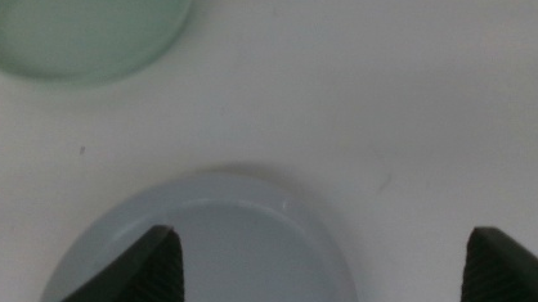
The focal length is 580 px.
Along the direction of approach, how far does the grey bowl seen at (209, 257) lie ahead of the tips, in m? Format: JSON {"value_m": 0.213}
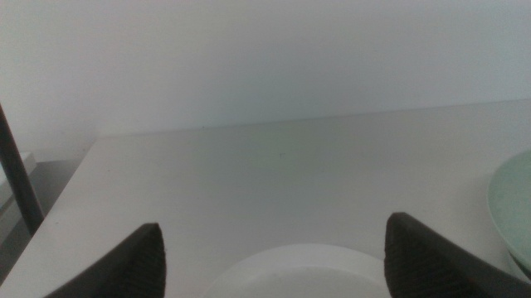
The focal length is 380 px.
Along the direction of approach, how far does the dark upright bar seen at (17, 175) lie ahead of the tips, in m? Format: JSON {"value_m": 0.271}
